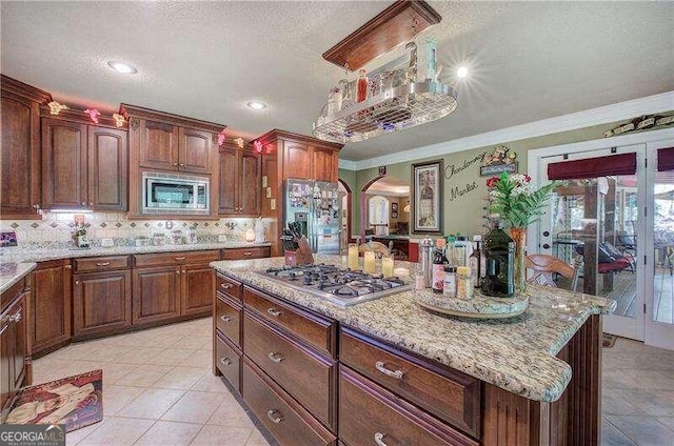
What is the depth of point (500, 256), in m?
1.180
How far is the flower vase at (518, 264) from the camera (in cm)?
129.9
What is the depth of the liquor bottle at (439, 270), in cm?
119.2
